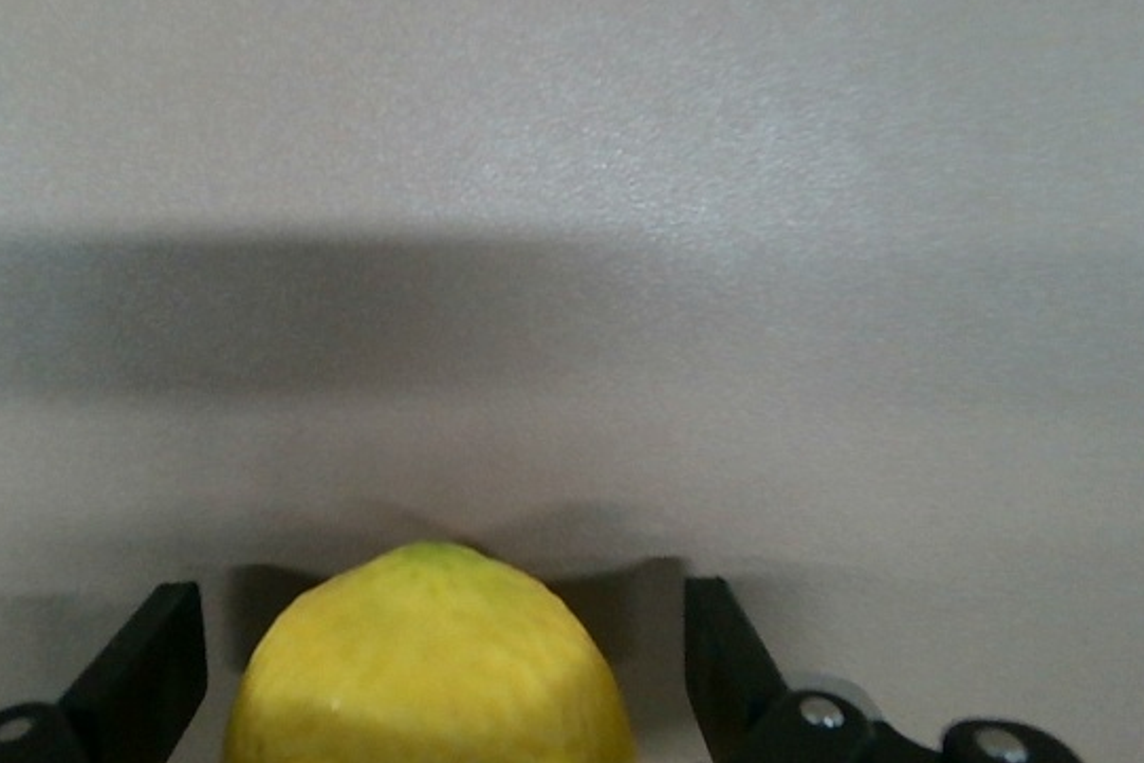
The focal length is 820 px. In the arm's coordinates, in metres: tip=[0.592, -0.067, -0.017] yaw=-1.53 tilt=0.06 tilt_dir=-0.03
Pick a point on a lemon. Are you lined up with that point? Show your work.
Lemon: pixel (432, 673)
Where the gripper would land: (446, 592)
Error right in the picture ≈ 0.001 m
Error up in the picture ≈ 0.009 m (as if seen from straight overhead; perspective puts the point's pixel below the landing spot)
Picture right, in the arm's axes = (cos(yaw), sin(yaw)) = (cos(-1.53), sin(-1.53)) = (0.041, -0.999)
Picture up, in the arm's axes = (-sin(yaw), cos(yaw)) = (0.999, 0.041)
Move = error right · picture right + error up · picture up = 0.001 · (0.041, -0.999) + 0.009 · (0.999, 0.041) = (0.009, -0.001) m
Goal = tip + move = (0.592, -0.067) + (0.009, -0.001) = (0.601, -0.068) m
Length of the move = √(0.009² + (-0.001)²) = 0.009 m
Lined up (within 0.02 m)? 0.009 < 0.02, so yes
